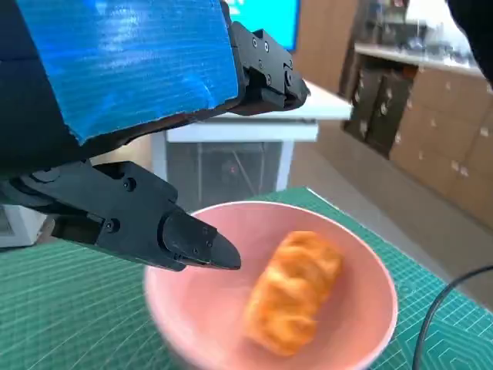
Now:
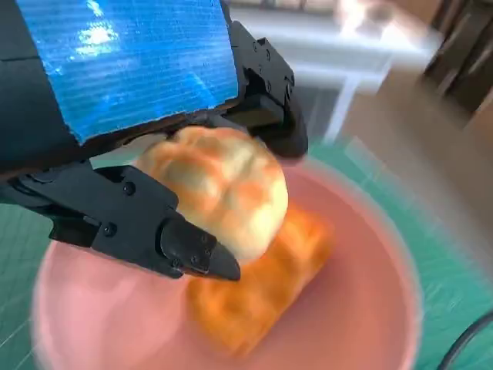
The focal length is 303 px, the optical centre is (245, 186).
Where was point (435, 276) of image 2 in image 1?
[399, 273]
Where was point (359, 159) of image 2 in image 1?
[320, 201]
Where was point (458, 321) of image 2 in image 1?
[422, 299]
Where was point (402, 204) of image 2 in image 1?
[361, 228]
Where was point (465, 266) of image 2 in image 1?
[416, 263]
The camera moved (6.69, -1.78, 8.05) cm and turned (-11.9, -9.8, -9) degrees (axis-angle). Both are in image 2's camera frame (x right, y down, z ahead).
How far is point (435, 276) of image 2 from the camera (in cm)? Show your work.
Match in image 1: (399, 273)
Lens distortion: small
Corrected for the turn = (399, 273) rotated by (11.9, 9.8, 9) degrees = (449, 242)
Parallax in y = 242 - 276 = -34 px
Pixels from centre = 242 - 186 = 56 px
Depth = (focal length × move down - pixels from centre × move ahead) / parallax = (303 × (-1.78) - 56 × 8.05) / (-34) = (-539.34 - 450.8) / (-34) = -990.14 / (-34) = 29.1 cm
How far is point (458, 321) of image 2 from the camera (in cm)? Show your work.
Match in image 1: (422, 299)
Lens distortion: small
Corrected for the turn = (422, 299) rotated by (11.9, 9.8, 9) degrees = (467, 272)
Parallax in y = 272 - 321 = -49 px
Pixels from centre = 272 - 186 = 86 px
Depth = (focal length × move down - pixels from centre × move ahead) / parallax = (303 × (-1.78) - 86 × 8.05) / (-49) = (-539.34 - 692.3) / (-49) = -1231.64 / (-49) = 25.1 cm
